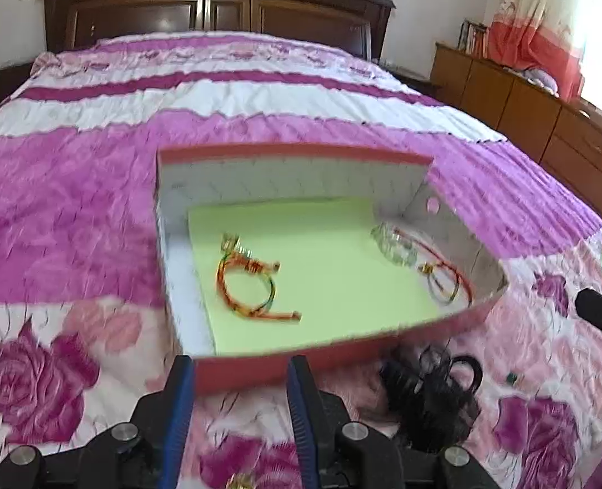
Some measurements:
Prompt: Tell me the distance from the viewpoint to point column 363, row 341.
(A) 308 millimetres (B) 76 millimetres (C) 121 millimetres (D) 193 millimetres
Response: D

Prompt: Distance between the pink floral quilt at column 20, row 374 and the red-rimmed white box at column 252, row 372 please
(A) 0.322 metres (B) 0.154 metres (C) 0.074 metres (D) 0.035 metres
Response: B

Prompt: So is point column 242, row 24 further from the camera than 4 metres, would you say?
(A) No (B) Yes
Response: A

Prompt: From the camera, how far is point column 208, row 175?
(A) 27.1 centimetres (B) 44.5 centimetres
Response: A

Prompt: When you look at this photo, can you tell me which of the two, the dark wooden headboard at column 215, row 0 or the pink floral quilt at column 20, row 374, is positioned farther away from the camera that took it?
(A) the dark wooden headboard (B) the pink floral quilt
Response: A

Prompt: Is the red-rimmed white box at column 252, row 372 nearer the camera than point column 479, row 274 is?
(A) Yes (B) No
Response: A

